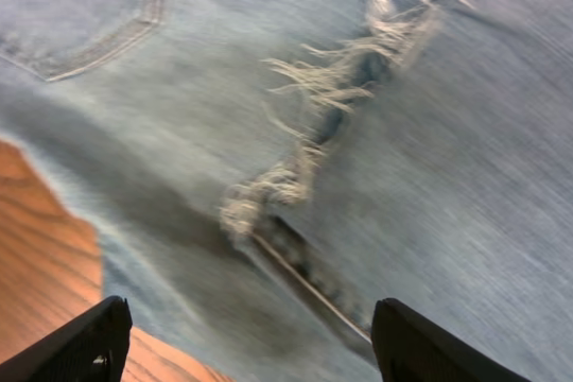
<question>If the gripper moved left, as seen from its wrist camera, would that carry it toward the back pocket near (56, 36)?
1. yes
2. no</question>
<answer>1</answer>
<question>From which side should air be blown at the back pocket near (56, 36) to move it toward the photo's middle, left or right?
1. left
2. right</question>
<answer>1</answer>
